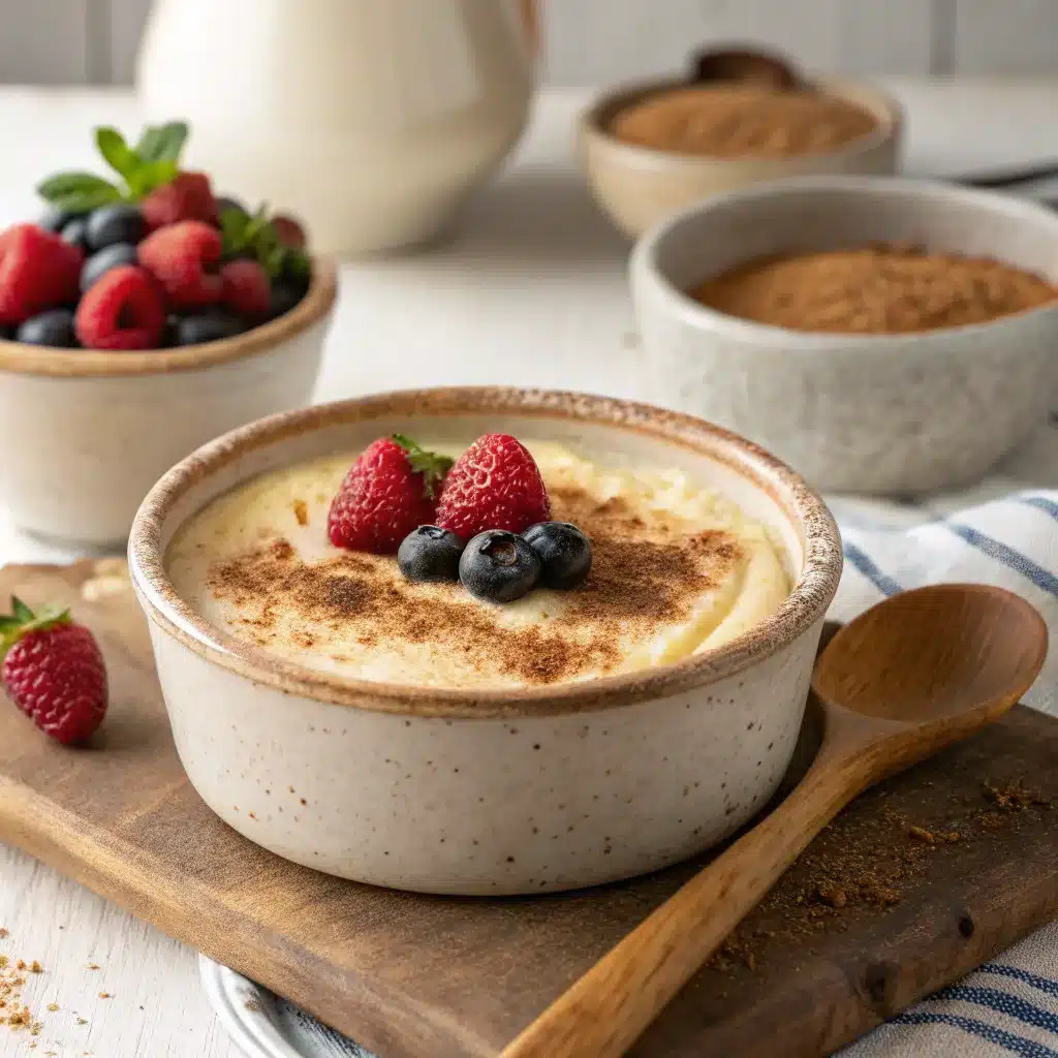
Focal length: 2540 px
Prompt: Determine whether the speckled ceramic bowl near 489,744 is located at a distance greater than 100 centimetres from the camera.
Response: No.

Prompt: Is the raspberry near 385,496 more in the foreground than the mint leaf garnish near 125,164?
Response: Yes.

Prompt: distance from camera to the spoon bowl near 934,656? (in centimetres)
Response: 54.1 centimetres.

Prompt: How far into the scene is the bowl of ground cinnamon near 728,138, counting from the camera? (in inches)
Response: Roughly 31.6 inches.

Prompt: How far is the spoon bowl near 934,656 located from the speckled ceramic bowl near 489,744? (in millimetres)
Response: Estimated: 127 millimetres.

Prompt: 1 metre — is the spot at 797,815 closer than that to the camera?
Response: Yes.

